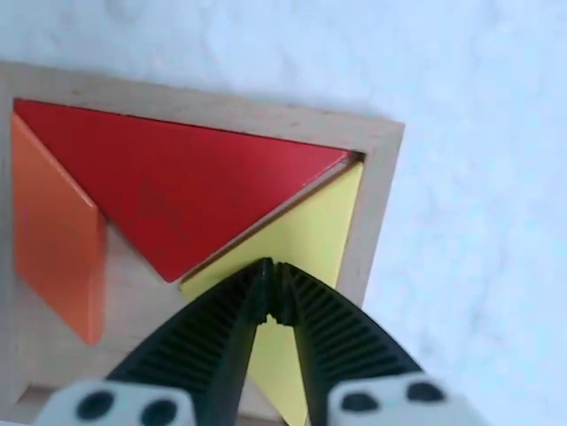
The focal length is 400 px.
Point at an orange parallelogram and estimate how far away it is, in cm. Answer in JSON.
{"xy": [53, 231], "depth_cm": 11.7}
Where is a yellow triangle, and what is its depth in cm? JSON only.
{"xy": [310, 231], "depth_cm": 11.7}
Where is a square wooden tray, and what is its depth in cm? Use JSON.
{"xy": [381, 177], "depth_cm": 11.3}
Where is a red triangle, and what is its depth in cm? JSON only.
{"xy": [177, 186], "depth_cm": 11.3}
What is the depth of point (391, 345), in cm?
8.9
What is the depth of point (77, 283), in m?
0.122
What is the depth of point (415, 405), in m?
0.071
